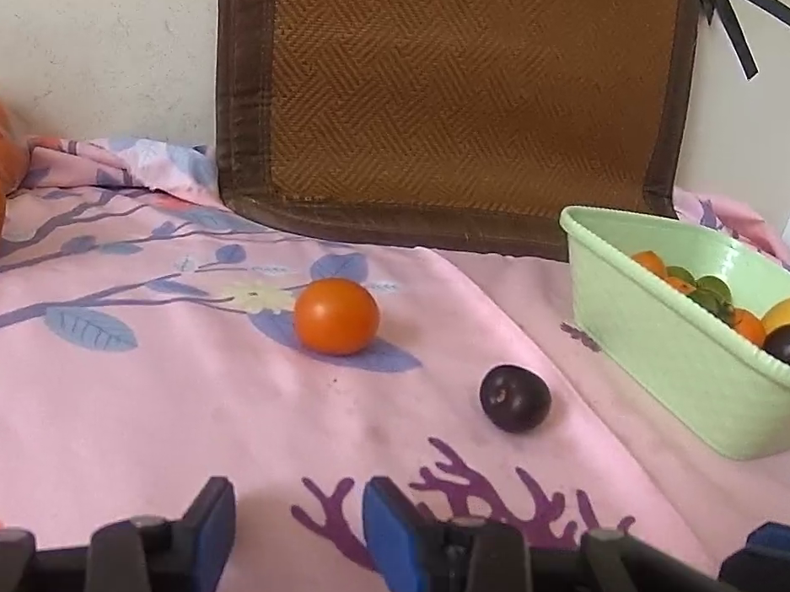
The dark plum stays put; if you carried the small orange tomato at pixel [335, 317] there, would you move it right or left across the image?
=> Right
Is the small orange tomato at pixel [335, 317] too wide to go between the gripper's fingers at their full opening of 3 inches? Reply YES or NO.
=> NO
